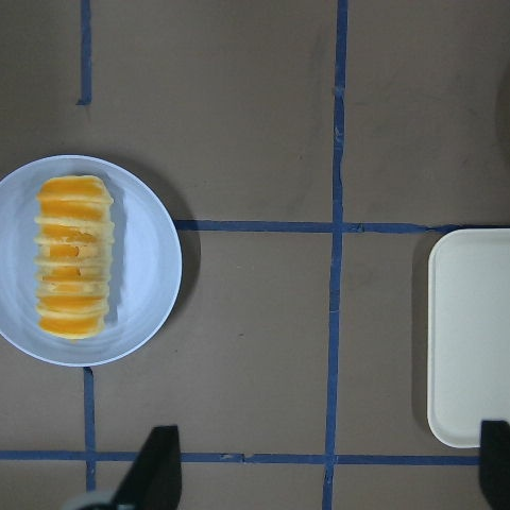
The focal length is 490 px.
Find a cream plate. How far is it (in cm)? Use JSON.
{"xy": [147, 252], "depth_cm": 48.9}
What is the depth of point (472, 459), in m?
0.511
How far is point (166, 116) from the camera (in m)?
0.478
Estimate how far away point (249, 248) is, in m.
0.490
